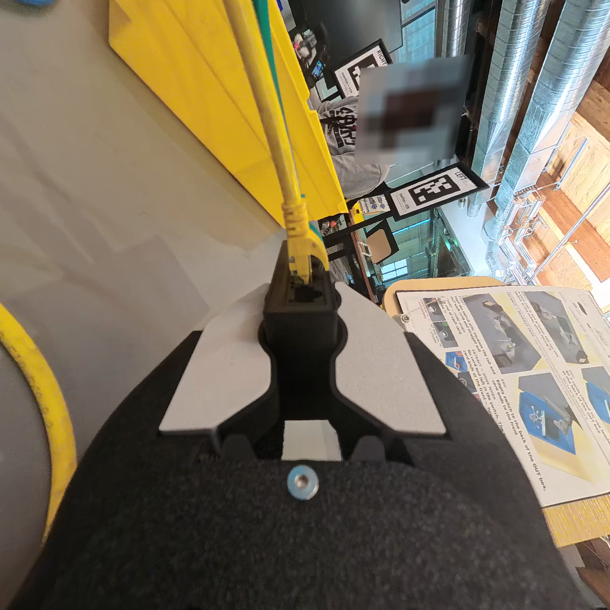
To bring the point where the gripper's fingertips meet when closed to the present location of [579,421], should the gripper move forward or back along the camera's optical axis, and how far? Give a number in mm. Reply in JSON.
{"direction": "forward", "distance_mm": 193}

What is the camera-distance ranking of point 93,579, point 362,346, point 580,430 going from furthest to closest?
1. point 580,430
2. point 362,346
3. point 93,579

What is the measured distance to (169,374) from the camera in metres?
0.08

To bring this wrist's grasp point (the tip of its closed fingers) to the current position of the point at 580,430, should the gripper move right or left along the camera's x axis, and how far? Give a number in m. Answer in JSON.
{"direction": "right", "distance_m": 0.357}

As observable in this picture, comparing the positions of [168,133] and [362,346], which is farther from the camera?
[168,133]

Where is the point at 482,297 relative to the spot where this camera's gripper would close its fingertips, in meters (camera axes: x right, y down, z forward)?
(0.287, -0.003, 0.270)

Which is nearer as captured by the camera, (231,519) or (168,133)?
(231,519)

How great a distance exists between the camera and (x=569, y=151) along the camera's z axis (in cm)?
328.3

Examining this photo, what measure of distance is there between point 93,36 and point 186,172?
3.40 inches

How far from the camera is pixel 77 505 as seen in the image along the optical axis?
0.161ft

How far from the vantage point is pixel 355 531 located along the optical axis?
0.142 feet

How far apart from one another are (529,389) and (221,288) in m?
0.42

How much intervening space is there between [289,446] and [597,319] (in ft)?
1.95

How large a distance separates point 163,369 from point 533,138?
433.7 centimetres

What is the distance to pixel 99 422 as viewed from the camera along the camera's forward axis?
0.10 meters

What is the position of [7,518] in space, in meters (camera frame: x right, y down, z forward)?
(-0.087, 0.062, 0.075)

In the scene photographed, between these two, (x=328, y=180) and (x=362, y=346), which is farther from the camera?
(x=328, y=180)

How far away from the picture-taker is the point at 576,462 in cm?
31.1

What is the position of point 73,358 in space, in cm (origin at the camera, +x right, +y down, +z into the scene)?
(-9.2, 2.1, 10.2)

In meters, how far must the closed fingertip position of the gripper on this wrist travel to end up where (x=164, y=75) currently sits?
0.20

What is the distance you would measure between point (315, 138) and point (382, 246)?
105.88 inches

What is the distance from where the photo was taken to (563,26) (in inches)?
85.53

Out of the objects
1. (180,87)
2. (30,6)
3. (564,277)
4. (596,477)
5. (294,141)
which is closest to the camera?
(30,6)

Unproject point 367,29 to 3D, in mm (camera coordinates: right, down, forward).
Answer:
(698, -3078, 2862)

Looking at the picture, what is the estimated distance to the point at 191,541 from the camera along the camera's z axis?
0.04 m

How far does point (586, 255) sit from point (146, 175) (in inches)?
189.73

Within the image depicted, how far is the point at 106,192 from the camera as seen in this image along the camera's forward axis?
138 mm
